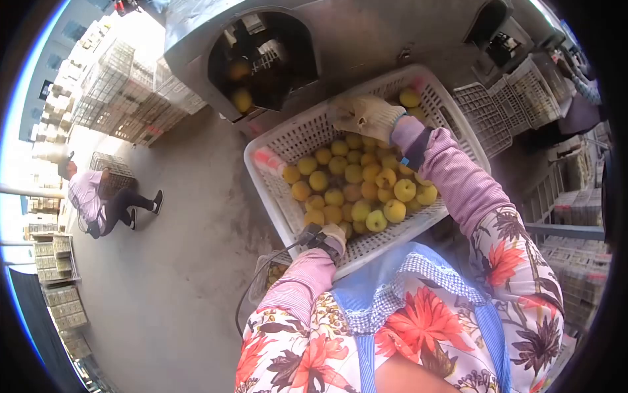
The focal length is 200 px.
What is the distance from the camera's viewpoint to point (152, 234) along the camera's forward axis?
1.76 metres

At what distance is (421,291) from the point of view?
0.19 metres

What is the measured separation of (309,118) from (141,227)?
248.4 centimetres

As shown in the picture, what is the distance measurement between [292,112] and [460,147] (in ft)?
1.48

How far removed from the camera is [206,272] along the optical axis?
162.8 cm

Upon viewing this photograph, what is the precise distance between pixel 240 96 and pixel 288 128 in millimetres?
131

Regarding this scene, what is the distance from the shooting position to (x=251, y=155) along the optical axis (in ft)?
1.42

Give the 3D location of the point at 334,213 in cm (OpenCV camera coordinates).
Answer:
(6.4, 5.3, 62.9)

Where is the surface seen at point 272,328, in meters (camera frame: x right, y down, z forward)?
(-0.050, 0.161, 0.206)

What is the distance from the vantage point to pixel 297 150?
59.0 centimetres

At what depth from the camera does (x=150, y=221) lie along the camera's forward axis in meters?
1.70

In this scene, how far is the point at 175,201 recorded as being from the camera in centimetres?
159.2

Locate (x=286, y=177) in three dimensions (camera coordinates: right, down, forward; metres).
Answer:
(-0.089, -0.061, 0.666)

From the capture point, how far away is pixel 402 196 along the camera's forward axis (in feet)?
1.64

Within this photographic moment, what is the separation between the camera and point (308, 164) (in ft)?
2.15

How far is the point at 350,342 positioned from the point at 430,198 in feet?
1.49

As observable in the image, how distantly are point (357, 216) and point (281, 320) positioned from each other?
0.41m
